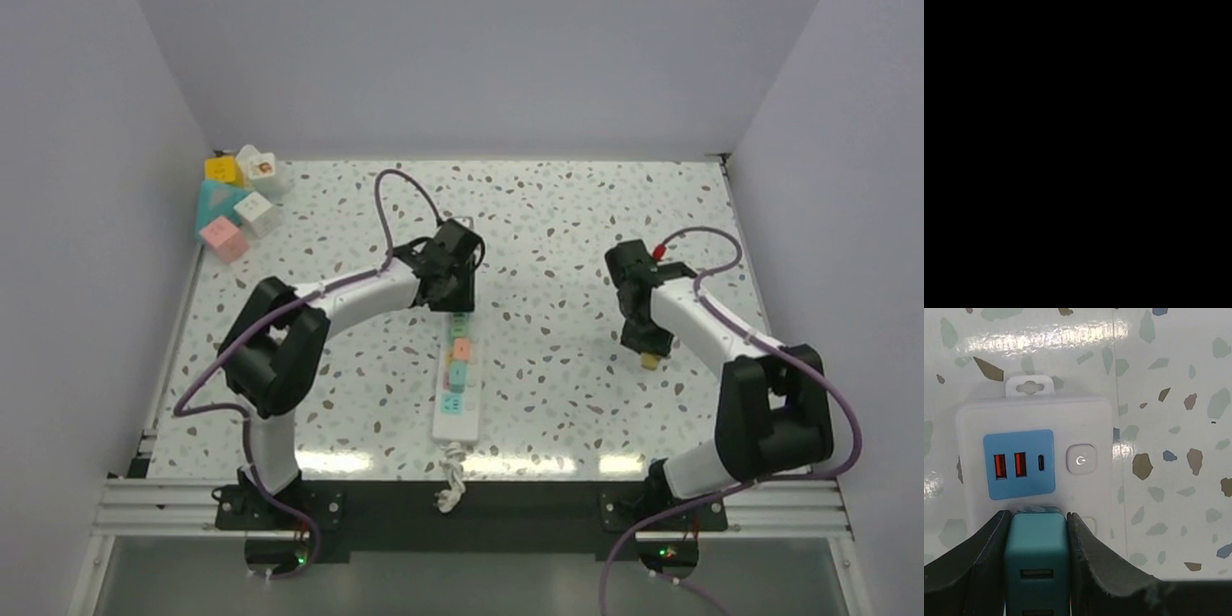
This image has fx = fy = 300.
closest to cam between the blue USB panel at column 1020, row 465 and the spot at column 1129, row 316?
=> blue USB panel at column 1020, row 465
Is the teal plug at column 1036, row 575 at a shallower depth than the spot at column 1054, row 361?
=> Yes.
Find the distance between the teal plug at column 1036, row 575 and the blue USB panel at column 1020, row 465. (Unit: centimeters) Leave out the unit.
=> 5.4
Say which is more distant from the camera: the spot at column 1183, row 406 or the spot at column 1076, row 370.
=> spot at column 1183, row 406
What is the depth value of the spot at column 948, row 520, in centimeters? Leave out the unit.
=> 17.2
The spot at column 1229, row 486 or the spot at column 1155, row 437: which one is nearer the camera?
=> spot at column 1155, row 437
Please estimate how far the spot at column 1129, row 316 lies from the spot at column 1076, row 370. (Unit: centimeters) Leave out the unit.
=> 4.2
